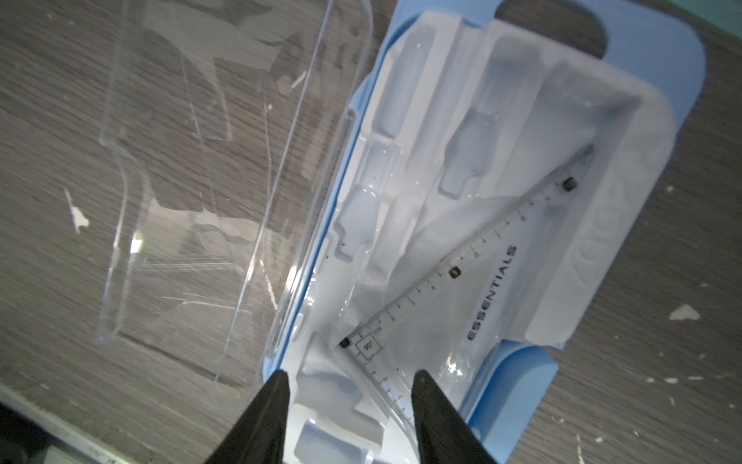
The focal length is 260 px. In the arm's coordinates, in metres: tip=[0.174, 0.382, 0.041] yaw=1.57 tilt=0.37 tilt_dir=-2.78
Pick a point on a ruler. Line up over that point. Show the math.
Ruler: at (359, 348)
Going straight down, the gripper lands at: (365, 359)
Error right in the picture ≈ -0.002 m
Error up in the picture ≈ 0.004 m
Picture right, in the arm's axes = (cos(yaw), sin(yaw)) = (cos(1.57), sin(1.57)) = (0.001, 1.000)
Picture up, in the arm's axes = (-sin(yaw), cos(yaw)) = (-1.000, 0.001)
Move = error right × picture right + error up × picture up = -0.002 × (0.001, 1.000) + 0.004 × (-1.000, 0.001) = (-0.004, -0.002) m
Goal = tip + move = (0.174, 0.382) + (-0.004, -0.002) = (0.170, 0.380) m
Distance to move = √((-0.004)² + (-0.002)²) = 0.004 m
Already lined up (within 0.02 m)? 0.004 < 0.02, so yes
